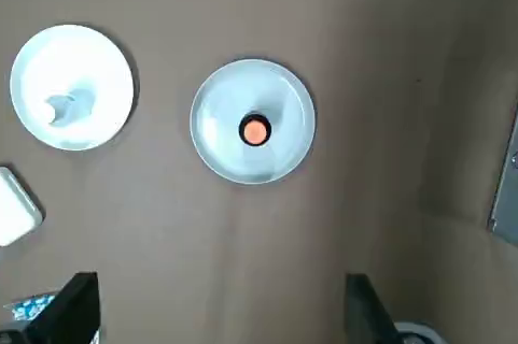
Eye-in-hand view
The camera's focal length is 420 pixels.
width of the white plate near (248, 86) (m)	0.183
